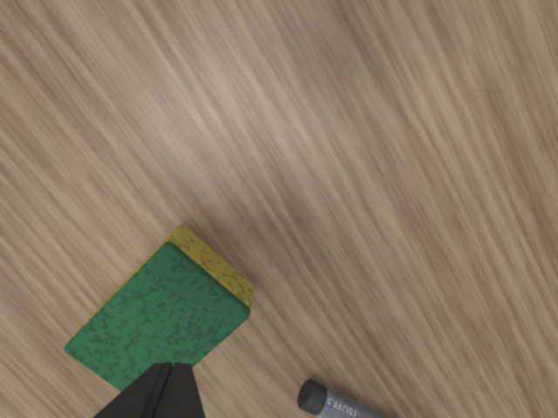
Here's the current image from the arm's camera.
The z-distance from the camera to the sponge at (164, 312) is 188 mm.
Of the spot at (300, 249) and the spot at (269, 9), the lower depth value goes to the spot at (269, 9).
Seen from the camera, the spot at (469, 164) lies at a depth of 194 mm.
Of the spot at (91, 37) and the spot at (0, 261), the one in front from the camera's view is the spot at (91, 37).
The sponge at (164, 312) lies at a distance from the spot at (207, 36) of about 138 mm.
